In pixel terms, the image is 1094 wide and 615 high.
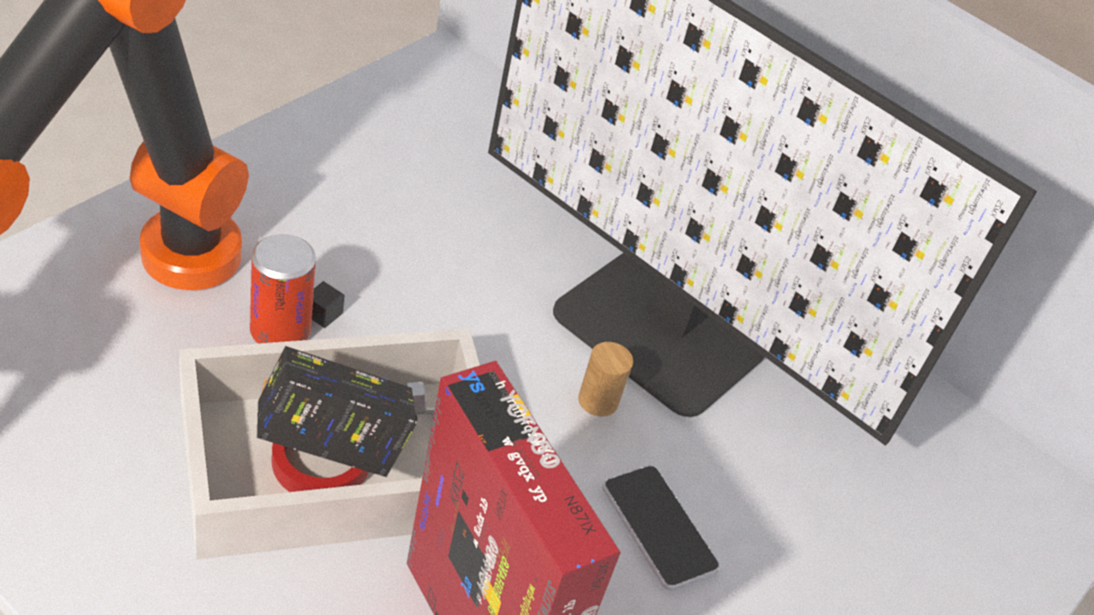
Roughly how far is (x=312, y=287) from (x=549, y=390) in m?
0.285

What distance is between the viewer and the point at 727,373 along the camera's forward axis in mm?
1547

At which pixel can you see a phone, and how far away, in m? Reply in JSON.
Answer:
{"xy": [661, 527], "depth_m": 1.385}

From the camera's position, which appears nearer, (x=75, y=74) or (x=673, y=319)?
(x=75, y=74)

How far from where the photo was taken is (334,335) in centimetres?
149.6

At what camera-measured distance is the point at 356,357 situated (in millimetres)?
1404

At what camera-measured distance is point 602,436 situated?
57.67 inches

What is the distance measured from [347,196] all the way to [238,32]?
1.466 m

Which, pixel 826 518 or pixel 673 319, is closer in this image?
pixel 826 518

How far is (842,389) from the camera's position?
4.678 ft

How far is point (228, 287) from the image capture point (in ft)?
4.975

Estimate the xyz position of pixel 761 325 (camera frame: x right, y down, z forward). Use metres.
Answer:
(0.233, 0.020, 1.462)

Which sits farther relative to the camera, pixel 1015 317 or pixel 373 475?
pixel 1015 317

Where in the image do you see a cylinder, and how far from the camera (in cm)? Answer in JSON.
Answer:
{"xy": [605, 378], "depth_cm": 143.7}

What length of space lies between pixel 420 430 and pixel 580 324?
0.248 m

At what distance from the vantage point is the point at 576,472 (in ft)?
4.673

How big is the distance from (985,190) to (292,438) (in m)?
0.673

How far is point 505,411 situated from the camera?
1.094 metres

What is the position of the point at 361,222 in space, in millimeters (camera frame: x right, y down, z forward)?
(-224, -103, 1625)
